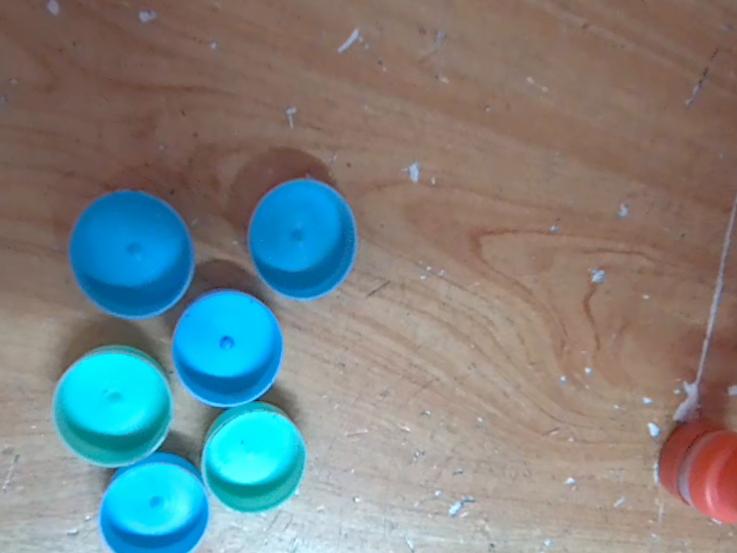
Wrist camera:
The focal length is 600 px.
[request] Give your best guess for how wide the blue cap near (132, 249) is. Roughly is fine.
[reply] 27 mm
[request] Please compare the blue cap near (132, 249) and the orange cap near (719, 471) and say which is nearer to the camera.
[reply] the blue cap
